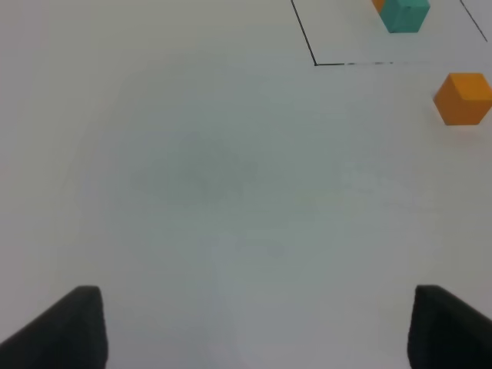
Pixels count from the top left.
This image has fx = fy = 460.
Q: For this image, determine the depth of the orange cube at (463, 99).
A. 47.2 cm
B. 111.1 cm
C. 72.4 cm
A: A.
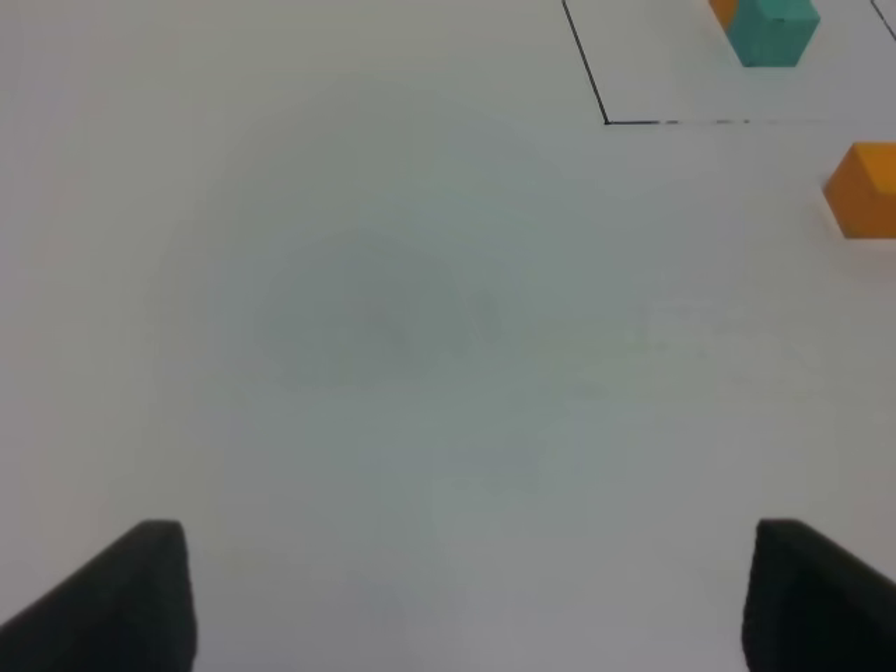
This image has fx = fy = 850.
Q: For this image, determine the depth of the orange cube at (860, 192).
A. 48.1 cm
B. 99.3 cm
A: A.
